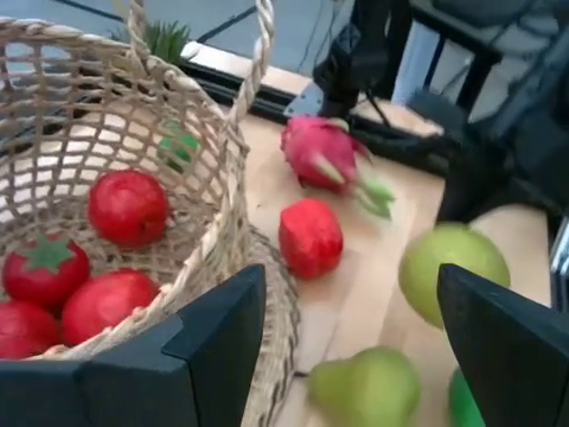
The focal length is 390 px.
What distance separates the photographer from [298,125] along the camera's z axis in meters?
0.518

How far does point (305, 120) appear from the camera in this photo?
0.519 meters

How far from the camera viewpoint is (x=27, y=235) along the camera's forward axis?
43.8 cm

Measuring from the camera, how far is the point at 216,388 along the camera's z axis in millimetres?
72

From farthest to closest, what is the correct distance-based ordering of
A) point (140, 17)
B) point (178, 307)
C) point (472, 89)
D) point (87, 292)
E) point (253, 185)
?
point (472, 89) > point (253, 185) > point (87, 292) > point (140, 17) > point (178, 307)

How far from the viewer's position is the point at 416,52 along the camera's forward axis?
1626 millimetres

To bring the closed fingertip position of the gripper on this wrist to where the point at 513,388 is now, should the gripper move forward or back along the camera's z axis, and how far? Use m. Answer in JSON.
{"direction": "back", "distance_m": 0.040}

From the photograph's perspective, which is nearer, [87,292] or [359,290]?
[87,292]

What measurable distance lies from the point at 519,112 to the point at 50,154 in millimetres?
457

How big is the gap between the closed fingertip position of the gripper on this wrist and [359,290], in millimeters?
343

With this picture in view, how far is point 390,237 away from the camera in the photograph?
49.6 cm

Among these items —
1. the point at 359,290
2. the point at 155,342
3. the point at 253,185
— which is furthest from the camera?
the point at 253,185

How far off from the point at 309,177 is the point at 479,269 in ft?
0.973

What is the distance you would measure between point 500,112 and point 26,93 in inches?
16.28

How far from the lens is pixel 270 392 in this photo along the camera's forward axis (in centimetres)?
34.9

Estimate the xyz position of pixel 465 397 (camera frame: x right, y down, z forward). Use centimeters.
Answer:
(15.4, 15.7, 31.3)

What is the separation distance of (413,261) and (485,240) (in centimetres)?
5.5

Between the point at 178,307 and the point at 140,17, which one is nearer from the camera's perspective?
the point at 178,307

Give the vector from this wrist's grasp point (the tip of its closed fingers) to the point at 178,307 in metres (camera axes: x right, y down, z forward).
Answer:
(-0.078, 0.033, 0.114)

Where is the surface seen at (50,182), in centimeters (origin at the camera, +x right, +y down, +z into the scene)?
(-26.6, -3.6, 45.7)

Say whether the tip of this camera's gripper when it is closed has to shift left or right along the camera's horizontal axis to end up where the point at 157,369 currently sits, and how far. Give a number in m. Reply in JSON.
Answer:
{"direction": "left", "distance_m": 0.036}

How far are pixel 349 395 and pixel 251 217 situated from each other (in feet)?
0.866

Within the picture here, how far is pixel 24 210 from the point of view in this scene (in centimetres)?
45.7

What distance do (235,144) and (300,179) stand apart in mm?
257

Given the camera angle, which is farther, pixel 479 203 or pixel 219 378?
pixel 479 203

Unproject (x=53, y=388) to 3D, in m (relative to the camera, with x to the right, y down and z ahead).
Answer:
(-0.021, 0.016, 0.037)

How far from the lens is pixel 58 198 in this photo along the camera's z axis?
1.544ft
